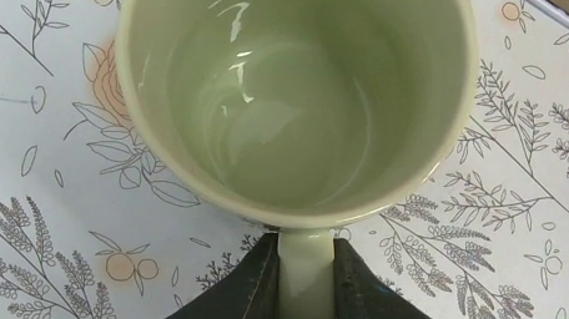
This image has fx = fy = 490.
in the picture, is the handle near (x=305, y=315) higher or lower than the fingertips The handle near (x=305, y=315) is lower in the picture.
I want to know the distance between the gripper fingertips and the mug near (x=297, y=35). The mug near (x=297, y=35) is located 7.3 centimeters from the end effector's fingertips.
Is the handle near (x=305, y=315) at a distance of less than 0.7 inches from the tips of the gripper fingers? No.
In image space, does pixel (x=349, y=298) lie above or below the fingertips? Pixel (x=349, y=298) appears below the fingertips in the image.
